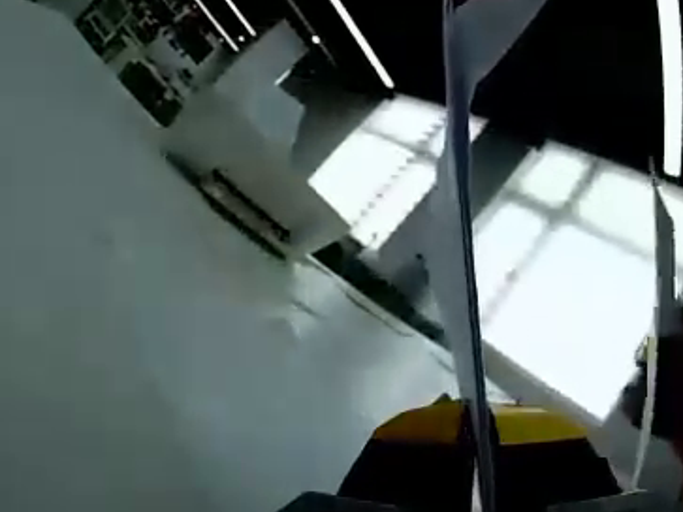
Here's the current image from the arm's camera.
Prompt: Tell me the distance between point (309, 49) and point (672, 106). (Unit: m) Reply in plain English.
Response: The vector from point (309, 49) to point (672, 106) has a length of 5.40 m.

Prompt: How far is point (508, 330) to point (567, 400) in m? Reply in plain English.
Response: Point (567, 400) lies at a distance from point (508, 330) of about 0.64 m.

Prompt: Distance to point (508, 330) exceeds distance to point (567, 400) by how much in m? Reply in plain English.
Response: Along the optical axis, point (508, 330) is offset behind point (567, 400) by 0.46 m.

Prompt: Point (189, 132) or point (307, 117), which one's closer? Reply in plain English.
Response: Of point (307, 117) and point (189, 132), the lower depth value goes to point (189, 132).

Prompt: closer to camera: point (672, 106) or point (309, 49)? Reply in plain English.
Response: Of point (672, 106) and point (309, 49), nearest the camera position is point (672, 106).

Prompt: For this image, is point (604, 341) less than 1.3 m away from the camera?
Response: No

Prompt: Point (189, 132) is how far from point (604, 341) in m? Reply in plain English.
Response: The distance from point (604, 341) to point (189, 132) is 2.46 m.

